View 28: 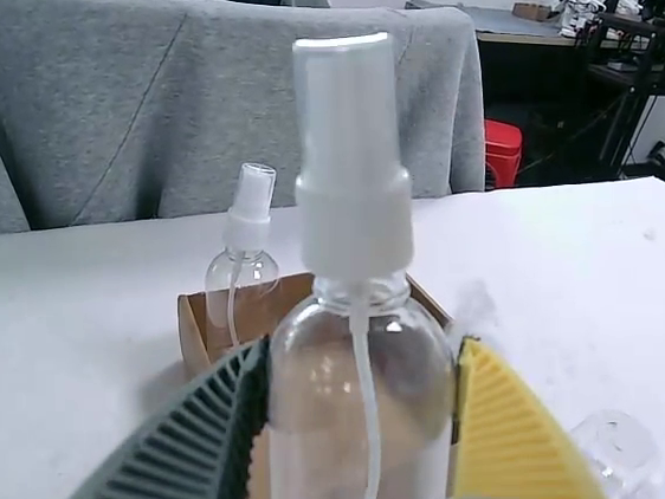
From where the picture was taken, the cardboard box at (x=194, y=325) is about 14.1 inches away.
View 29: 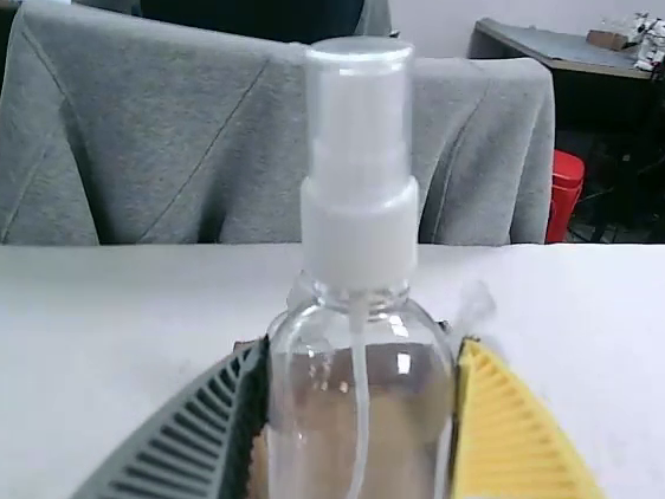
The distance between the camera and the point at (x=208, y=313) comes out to 17.0 inches.
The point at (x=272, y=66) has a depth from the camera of 16.2 inches.
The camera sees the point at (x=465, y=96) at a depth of 18.6 inches.
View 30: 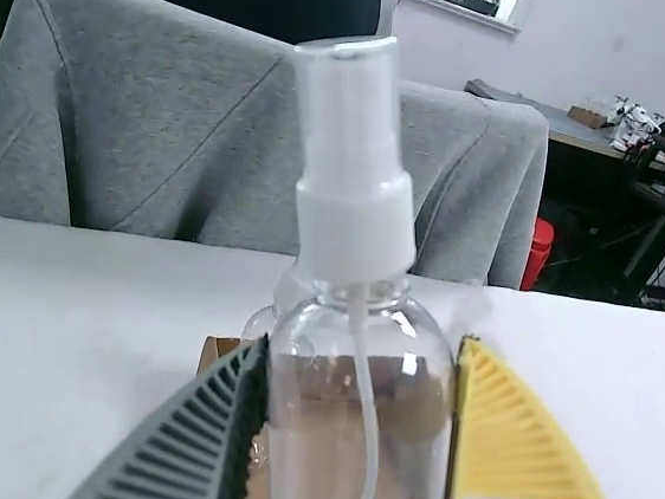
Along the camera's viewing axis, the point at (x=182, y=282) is 18.3 inches out.
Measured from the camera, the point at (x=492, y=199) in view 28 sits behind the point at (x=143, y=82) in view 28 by 7.6 inches.
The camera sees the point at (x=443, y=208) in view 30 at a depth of 24.5 inches.
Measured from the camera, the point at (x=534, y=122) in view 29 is 19.7 inches away.
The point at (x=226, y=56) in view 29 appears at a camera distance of 15.8 inches.
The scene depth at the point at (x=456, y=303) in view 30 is 23.6 inches.
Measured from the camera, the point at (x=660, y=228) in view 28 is 25.5 inches away.
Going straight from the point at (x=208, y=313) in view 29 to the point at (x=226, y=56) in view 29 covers 7.9 inches.
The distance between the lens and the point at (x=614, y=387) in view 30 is 21.2 inches.
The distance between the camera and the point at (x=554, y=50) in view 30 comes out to 104.5 inches.
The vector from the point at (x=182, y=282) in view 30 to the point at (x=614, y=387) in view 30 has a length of 17.0 inches.
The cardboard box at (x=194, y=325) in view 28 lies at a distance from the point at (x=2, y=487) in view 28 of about 5.5 inches.
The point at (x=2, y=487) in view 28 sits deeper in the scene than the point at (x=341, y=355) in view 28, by 7.9 inches.
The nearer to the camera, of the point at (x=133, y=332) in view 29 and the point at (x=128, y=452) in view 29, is the point at (x=128, y=452) in view 29.
